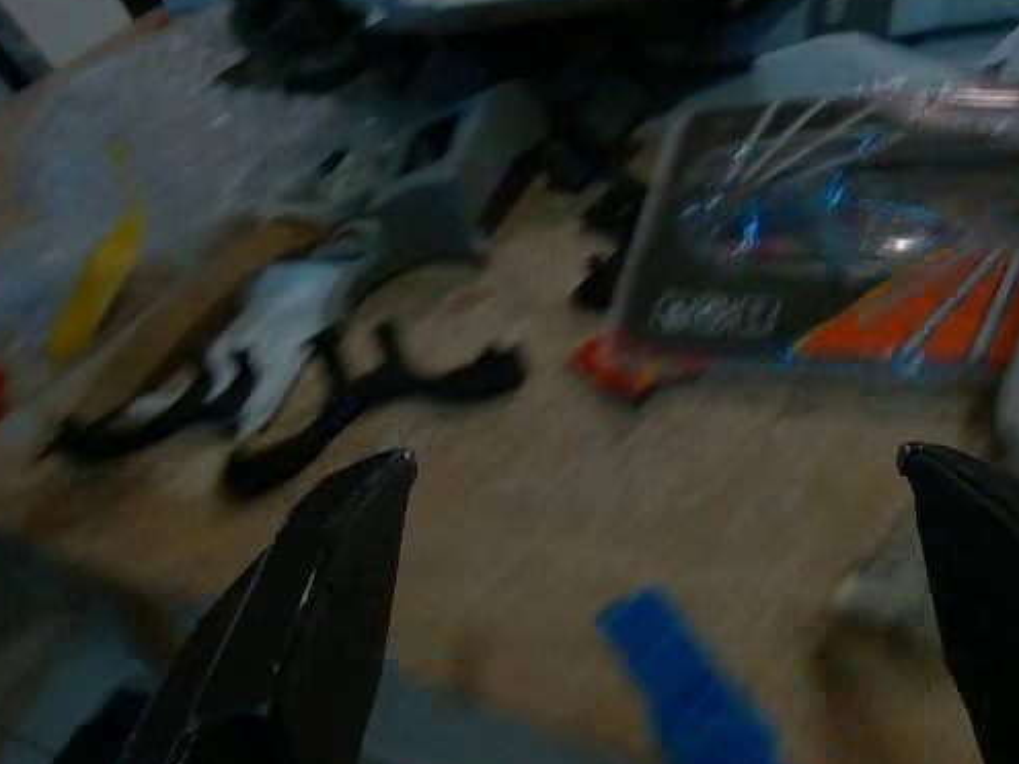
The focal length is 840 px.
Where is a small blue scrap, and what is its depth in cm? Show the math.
Location: (687, 695)
Opposite edges: (658, 738), (747, 693)
Size in pixels = sqrt((747 - 658)^2 + (738 - 693)^2) = 100 px
Physical size: about 1.9 cm
Depth = focal length * physical size / size in pixels = 840 * 1.9 / 100 = 16.0 cm
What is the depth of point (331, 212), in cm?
33.0
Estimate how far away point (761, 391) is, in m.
0.212
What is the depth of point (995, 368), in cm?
19.0
